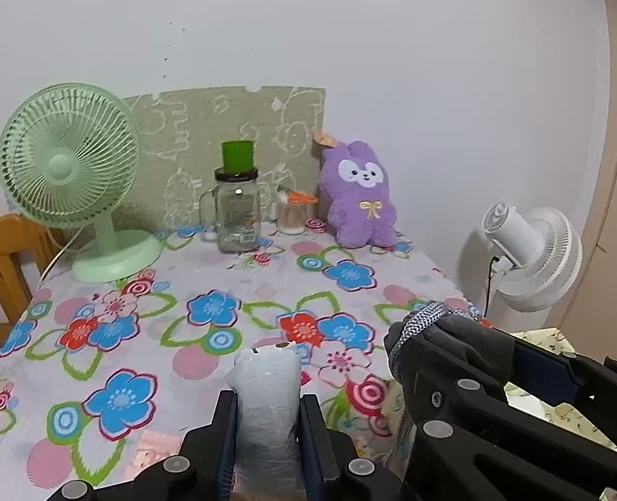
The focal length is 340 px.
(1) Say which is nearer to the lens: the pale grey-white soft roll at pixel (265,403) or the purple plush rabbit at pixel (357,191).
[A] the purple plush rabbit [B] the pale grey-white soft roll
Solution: B
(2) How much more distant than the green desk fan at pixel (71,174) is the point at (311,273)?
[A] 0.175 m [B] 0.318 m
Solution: A
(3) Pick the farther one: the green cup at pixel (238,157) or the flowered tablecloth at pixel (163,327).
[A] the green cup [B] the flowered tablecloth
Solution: A
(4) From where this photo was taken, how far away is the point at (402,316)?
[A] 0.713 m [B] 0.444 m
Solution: B
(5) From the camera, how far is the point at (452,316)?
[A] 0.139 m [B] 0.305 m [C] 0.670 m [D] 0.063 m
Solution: A
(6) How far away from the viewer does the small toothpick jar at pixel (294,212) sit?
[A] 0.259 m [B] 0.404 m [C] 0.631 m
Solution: C
